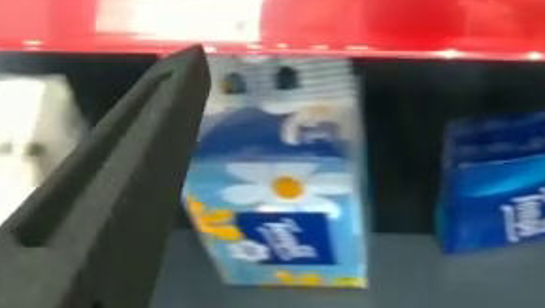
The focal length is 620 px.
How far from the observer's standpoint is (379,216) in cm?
64.1

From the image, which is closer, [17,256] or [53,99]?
[17,256]

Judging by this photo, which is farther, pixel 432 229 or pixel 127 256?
pixel 432 229

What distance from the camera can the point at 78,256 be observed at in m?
0.08

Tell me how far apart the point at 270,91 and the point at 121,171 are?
1.229ft

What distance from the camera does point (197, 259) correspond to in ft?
2.13

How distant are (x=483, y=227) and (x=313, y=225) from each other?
0.545 feet

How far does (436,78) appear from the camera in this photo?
713mm

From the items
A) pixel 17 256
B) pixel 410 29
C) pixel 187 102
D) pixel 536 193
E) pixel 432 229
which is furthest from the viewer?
pixel 432 229

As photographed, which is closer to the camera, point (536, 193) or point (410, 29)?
point (410, 29)

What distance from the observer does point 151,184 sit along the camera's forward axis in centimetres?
10.3

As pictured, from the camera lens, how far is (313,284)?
0.60 metres

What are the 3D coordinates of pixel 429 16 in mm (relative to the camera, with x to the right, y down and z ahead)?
(63, -55, 241)

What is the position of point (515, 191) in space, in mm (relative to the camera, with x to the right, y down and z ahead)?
(207, 34, 510)

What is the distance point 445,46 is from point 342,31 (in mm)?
43

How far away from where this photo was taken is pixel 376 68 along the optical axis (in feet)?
2.39

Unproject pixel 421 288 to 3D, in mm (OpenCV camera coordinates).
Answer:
(142, 127, 589)

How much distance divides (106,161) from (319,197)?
1.273 ft

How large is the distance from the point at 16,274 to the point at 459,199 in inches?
18.77

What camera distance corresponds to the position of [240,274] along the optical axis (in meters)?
0.60

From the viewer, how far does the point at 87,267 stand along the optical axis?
0.274 feet

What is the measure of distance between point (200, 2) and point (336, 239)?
310 mm

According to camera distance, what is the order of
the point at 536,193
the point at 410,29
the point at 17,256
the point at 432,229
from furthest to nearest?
the point at 432,229 → the point at 536,193 → the point at 410,29 → the point at 17,256
